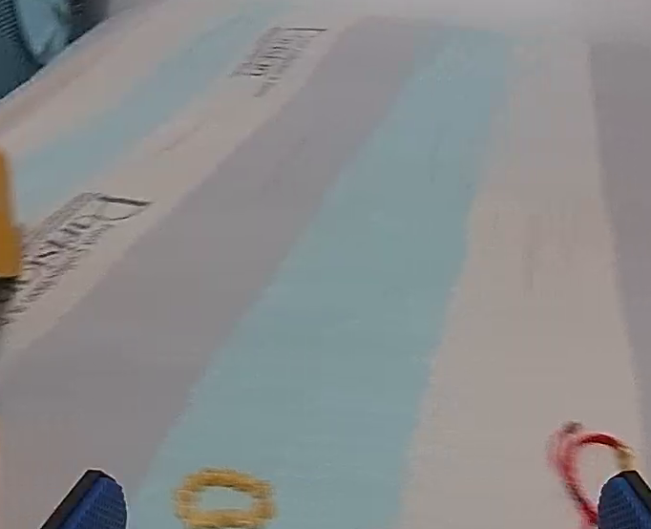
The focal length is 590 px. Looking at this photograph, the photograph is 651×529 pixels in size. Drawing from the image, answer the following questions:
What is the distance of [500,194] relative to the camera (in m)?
0.60

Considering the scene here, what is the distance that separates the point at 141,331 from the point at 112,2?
3.655 ft

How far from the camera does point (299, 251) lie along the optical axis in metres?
0.52

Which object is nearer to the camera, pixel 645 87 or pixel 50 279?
pixel 50 279

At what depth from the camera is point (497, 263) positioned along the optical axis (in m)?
0.49

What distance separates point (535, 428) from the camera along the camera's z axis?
341 mm

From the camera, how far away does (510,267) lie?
0.49 meters

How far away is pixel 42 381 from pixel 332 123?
1.623 feet

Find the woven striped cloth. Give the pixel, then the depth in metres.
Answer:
[353, 287], 0.471 metres

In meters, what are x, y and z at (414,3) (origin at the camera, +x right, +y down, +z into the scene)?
(0.166, -0.515, 1.064)

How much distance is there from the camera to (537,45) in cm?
94.2

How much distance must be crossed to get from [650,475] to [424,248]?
0.28 meters

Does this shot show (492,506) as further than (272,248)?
No

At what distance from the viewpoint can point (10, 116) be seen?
831 mm

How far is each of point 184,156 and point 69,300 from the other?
286mm

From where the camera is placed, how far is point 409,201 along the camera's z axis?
585 mm

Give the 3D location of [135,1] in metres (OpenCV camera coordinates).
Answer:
(-0.448, -0.615, 1.223)

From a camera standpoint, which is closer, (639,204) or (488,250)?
(488,250)
